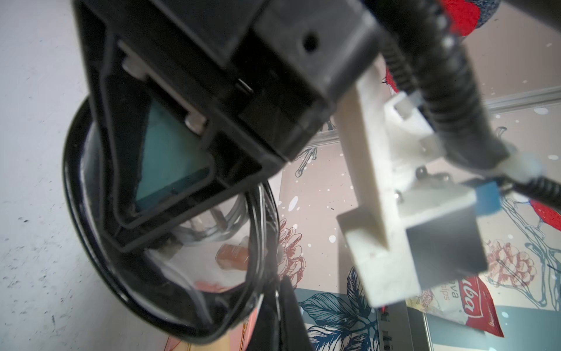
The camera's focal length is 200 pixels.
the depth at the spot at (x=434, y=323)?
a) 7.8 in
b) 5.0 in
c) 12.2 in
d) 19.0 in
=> d
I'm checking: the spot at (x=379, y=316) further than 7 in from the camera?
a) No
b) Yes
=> b
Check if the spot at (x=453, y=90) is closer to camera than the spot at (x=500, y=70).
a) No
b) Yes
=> b
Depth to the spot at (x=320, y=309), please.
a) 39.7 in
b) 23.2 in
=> b
